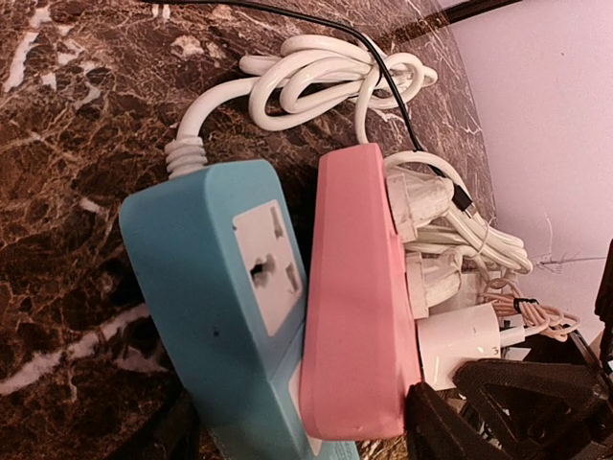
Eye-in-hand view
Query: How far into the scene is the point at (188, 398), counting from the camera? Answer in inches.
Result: 3.4
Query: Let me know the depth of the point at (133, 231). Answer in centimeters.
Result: 7.5
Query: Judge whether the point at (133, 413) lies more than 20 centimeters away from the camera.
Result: no
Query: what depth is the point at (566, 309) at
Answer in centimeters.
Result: 52.3
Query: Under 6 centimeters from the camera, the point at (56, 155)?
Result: no
